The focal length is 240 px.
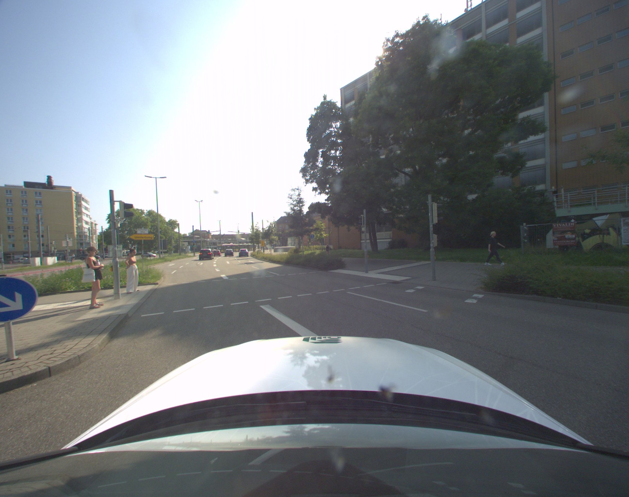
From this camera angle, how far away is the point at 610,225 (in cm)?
1191

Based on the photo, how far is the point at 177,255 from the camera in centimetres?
4510

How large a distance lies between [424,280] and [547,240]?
11.0m

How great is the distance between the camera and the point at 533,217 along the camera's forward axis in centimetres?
1966

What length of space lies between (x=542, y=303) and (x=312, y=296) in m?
5.99

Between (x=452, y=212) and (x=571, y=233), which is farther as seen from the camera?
(x=452, y=212)

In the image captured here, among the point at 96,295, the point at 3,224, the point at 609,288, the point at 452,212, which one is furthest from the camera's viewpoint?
the point at 3,224

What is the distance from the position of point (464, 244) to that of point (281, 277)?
83.4 ft

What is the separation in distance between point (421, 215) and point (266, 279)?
12.2 meters

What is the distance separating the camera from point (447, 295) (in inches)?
277

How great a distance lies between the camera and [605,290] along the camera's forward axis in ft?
17.6

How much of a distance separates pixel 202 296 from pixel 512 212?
81.6 feet

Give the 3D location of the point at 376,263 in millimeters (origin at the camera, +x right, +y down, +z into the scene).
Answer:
(4184, 1192, 17173)

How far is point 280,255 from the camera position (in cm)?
2570

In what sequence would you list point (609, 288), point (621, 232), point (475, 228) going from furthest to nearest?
point (475, 228) > point (621, 232) > point (609, 288)

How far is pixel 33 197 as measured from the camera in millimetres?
74400

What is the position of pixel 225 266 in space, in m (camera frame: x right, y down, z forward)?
(-9.03, 1.84, 22.77)

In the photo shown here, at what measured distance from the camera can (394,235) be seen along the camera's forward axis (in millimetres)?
35032

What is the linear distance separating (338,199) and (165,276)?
13.0 meters

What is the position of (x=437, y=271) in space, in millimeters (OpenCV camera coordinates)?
(5900, 1202, 11698)

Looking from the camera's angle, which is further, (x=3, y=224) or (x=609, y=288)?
(x=3, y=224)

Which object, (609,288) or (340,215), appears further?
(340,215)

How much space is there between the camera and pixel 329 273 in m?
14.1
